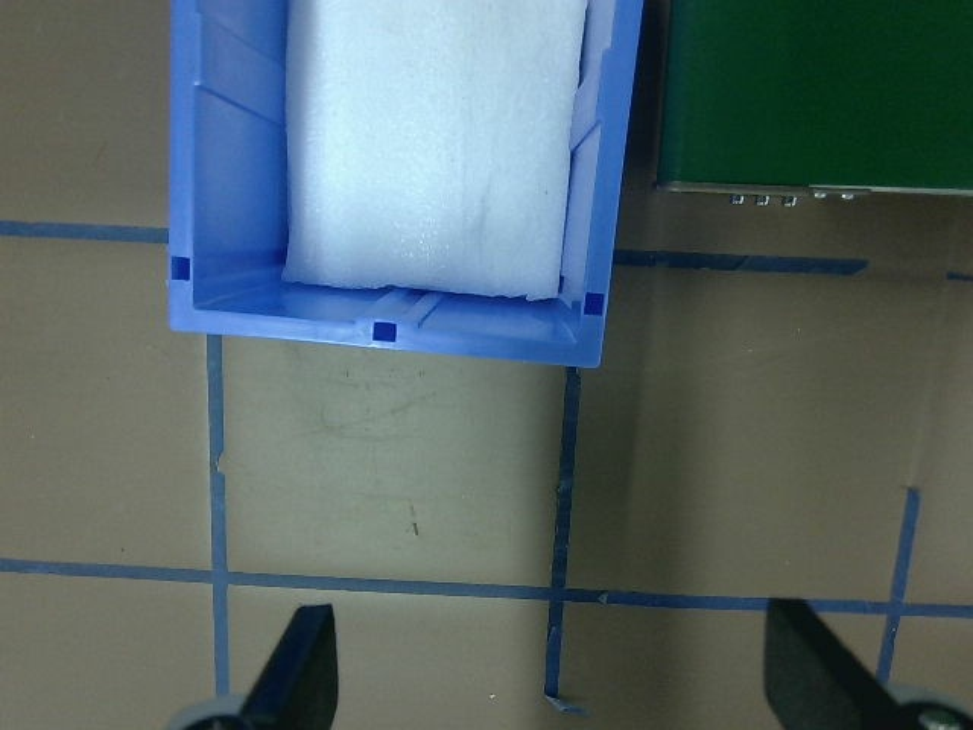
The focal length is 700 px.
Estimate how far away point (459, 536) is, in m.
0.488
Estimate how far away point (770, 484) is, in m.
0.480
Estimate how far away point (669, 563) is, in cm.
49.1
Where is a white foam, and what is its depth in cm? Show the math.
Location: (431, 107)
Endpoints: (287, 133), (568, 150)
Span in the image = sqrt((568 - 287)**2 + (150 - 133)**2) = 282 px
Physical span ~ 16.2 cm
Depth = focal length * physical span / span in the image = 700 * 16.2 / 282 = 40.2 cm
